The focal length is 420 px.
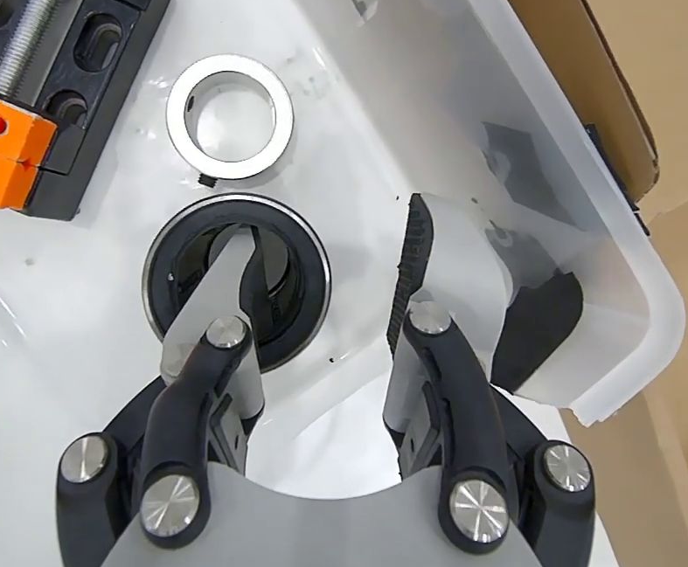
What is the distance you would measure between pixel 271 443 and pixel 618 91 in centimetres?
18.7

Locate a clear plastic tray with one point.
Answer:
(507, 60)

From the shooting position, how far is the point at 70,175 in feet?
0.501

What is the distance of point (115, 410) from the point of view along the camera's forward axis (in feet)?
0.617

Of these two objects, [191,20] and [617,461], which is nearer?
[191,20]

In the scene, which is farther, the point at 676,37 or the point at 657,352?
the point at 676,37

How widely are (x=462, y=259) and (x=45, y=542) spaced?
21.8cm

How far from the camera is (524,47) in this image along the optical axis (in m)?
0.094

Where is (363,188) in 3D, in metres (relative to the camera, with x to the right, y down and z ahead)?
(0.006, -0.042, 0.187)

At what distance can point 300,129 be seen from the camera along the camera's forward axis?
0.586 ft

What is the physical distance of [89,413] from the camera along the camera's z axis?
187 mm

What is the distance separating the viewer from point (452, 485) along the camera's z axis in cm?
6.5

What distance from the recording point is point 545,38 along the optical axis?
0.092m

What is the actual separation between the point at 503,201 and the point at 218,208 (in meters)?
0.094

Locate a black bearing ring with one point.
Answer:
[302,287]

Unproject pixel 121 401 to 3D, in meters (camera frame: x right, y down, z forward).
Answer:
(-0.097, 0.050, 0.188)

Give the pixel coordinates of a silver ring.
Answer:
(184, 121)

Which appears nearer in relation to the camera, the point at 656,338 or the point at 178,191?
the point at 656,338

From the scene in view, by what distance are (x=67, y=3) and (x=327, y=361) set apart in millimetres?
177

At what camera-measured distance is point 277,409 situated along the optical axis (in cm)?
19.9
